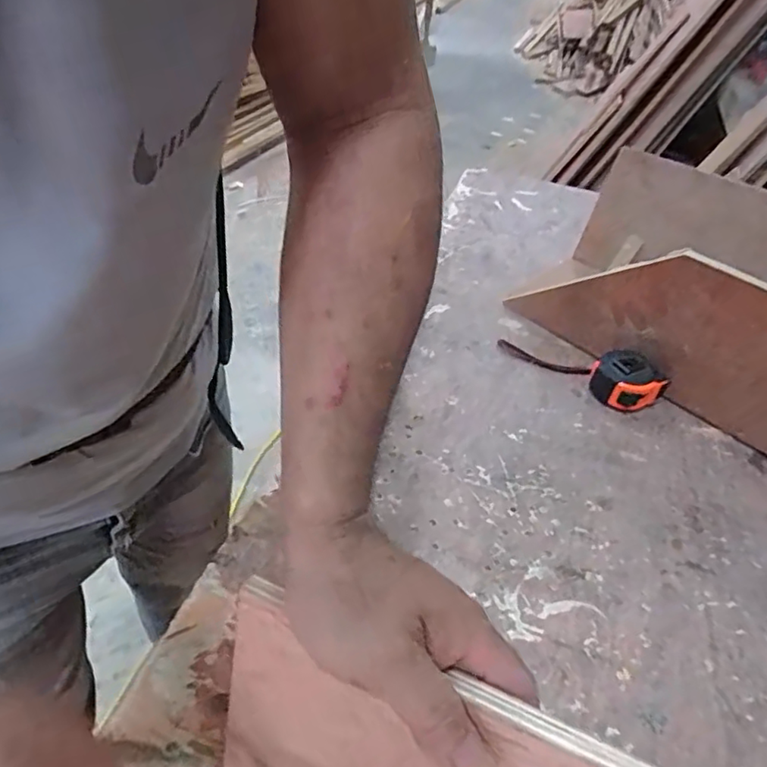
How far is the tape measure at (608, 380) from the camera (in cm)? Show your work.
Endpoints: (501, 339), (637, 412)
Real size ≈ 18.0 cm
Size in pixels = √((637 - 501)² + (412 - 339)²) = 154 px
Focal length ≈ 600 px
Distance from the camera = focal length · real size / size in pixels = 600 · 18.0 / 154 = 70.1 cm
